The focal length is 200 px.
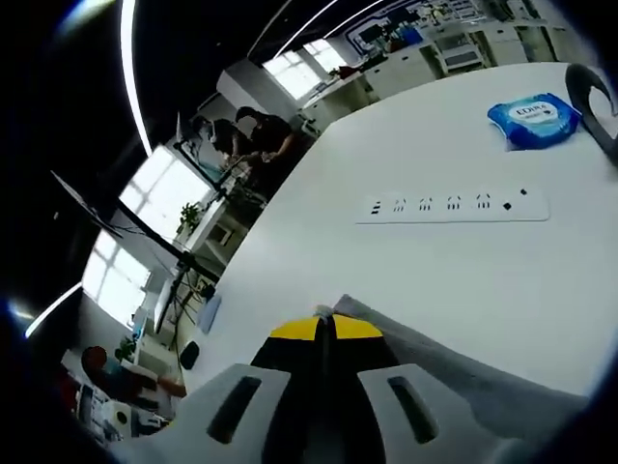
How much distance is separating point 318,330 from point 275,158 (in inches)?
77.41

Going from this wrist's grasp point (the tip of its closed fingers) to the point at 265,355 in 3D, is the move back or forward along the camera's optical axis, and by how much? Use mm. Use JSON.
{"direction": "back", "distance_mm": 62}

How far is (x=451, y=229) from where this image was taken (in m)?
0.204

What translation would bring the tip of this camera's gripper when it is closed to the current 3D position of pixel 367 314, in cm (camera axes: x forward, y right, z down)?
(8.3, 4.2, 4.6)

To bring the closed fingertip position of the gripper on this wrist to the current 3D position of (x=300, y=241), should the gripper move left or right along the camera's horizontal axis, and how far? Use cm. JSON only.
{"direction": "left", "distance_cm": 5.1}

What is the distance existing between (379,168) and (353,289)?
0.251m

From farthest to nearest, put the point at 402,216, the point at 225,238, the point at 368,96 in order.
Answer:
the point at 225,238
the point at 368,96
the point at 402,216

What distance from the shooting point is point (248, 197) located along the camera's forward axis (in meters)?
2.115

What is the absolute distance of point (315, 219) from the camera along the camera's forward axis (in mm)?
426

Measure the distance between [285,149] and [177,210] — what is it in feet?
10.326

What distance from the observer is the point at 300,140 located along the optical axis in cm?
193.9

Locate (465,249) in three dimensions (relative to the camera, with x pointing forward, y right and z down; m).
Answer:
(0.177, 0.156, 0.026)

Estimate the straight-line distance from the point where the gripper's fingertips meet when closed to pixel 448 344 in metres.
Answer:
0.115

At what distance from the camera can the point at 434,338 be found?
0.145 m

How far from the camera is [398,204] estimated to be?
292 millimetres

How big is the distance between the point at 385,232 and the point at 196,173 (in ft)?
15.003

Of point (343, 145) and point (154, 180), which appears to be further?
point (154, 180)

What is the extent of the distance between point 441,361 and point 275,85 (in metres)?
4.859

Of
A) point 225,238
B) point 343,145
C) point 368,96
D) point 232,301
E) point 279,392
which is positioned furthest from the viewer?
point 225,238

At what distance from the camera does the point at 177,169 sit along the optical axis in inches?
136.45

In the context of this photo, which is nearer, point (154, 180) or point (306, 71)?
point (154, 180)

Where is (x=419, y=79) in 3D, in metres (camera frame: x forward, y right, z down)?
(1.619, 1.090, -1.600)

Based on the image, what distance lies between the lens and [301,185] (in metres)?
0.617

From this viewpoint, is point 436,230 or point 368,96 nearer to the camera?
point 436,230

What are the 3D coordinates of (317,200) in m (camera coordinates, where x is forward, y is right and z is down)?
(0.477, -0.007, -0.058)

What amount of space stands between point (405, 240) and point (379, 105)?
63.8 cm

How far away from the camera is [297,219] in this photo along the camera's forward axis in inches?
18.92
